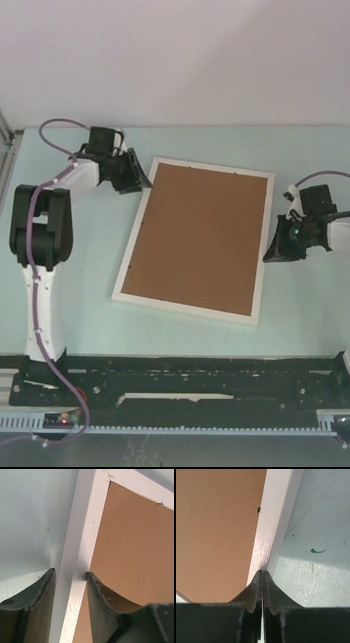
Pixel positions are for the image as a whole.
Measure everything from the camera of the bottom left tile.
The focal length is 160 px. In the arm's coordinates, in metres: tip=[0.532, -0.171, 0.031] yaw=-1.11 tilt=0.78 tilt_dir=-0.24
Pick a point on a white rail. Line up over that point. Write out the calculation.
White rail: at (83, 527)
Going straight down, the gripper lands at: (71, 575)
Gap right in the image ≈ 0.010 m
Gap up in the image ≈ 0.045 m
Image right, in the arm's axes = (cos(yaw), sin(yaw)) = (cos(-1.11), sin(-1.11)) = (0.445, -0.896)
Image up, in the arm's axes = (-sin(yaw), cos(yaw)) = (0.896, 0.445)
Move = gap right * image right + gap up * image up = 0.010 * (0.445, -0.896) + 0.045 * (0.896, 0.445) = (0.045, 0.011) m
New position = tip + move = (0.532, -0.171) + (0.045, 0.011) = (0.577, -0.160) m
Length of the move = sqrt(0.045^2 + 0.011^2) = 0.046 m
Lined up before moving (within 0.02 m)? 0.046 >= 0.02, so no
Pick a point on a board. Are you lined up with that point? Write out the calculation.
Board: at (147, 552)
Going straight down, the gripper lands at: (71, 575)
Gap right in the image ≈ 0.134 m
Gap up in the image ≈ -0.002 m
Image right, in the arm's axes = (cos(yaw), sin(yaw)) = (cos(-1.11), sin(-1.11)) = (0.445, -0.896)
Image up, in the arm's axes = (-sin(yaw), cos(yaw)) = (0.896, 0.445)
Move = gap right * image right + gap up * image up = 0.134 * (0.445, -0.896) + (-0.002) * (0.896, 0.445) = (0.058, -0.121) m
New position = tip + move = (0.532, -0.171) + (0.058, -0.121) = (0.590, -0.292) m
Length of the move = sqrt(0.058^2 + (-0.121)^2) = 0.134 m
Lined up (within 0.02 m)? 0.134 >= 0.02, so no
